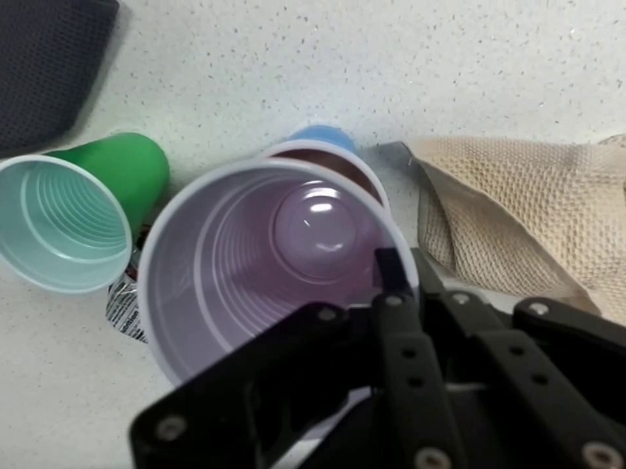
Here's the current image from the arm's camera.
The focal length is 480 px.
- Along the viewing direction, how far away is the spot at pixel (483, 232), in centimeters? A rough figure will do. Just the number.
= 35
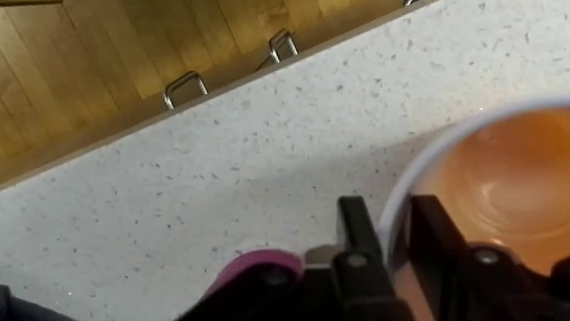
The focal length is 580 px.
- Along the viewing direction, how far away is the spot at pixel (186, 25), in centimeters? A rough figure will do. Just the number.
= 113
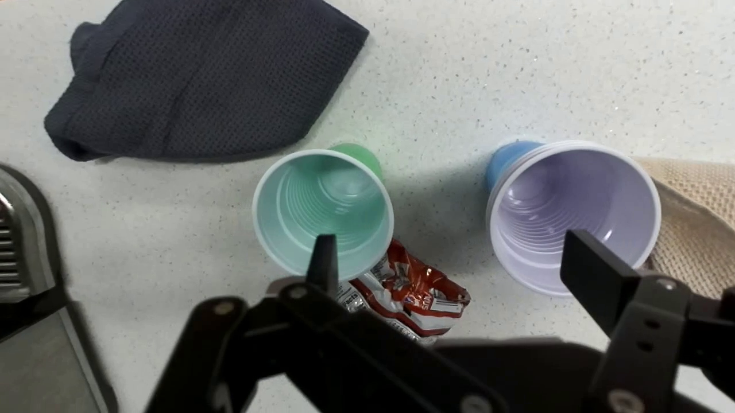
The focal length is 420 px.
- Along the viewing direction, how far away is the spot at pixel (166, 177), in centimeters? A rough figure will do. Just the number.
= 40
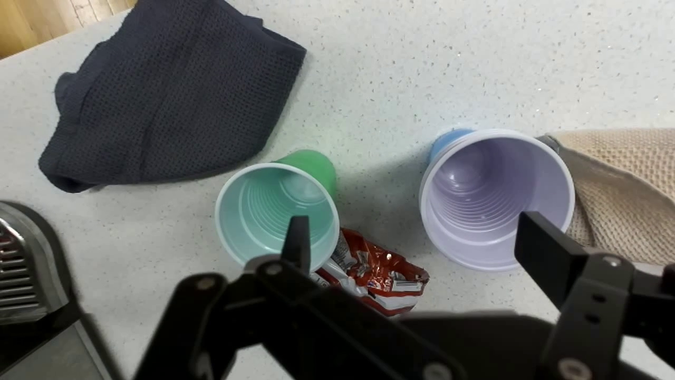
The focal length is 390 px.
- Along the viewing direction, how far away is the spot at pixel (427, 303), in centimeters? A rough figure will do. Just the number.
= 42
